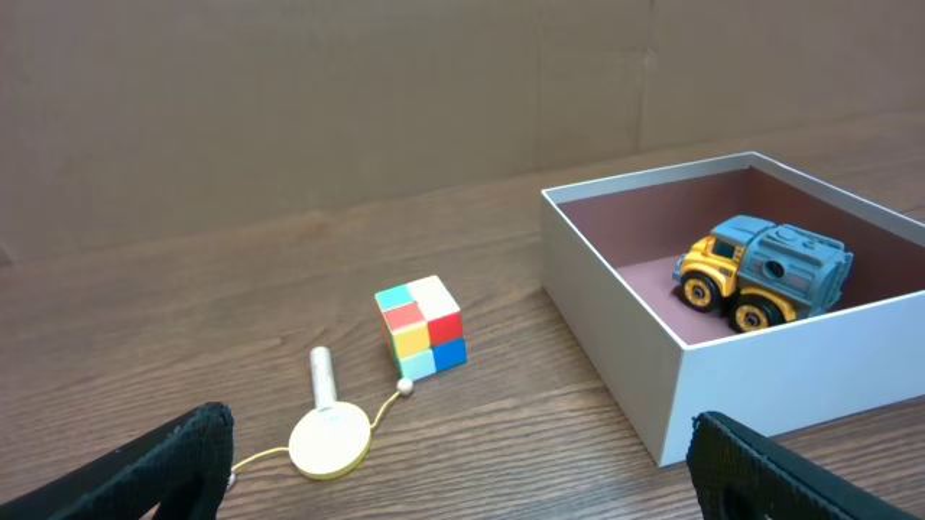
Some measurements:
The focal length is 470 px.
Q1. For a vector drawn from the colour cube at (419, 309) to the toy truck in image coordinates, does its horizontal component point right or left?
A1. Right.

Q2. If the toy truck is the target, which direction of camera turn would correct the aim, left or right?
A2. Right.

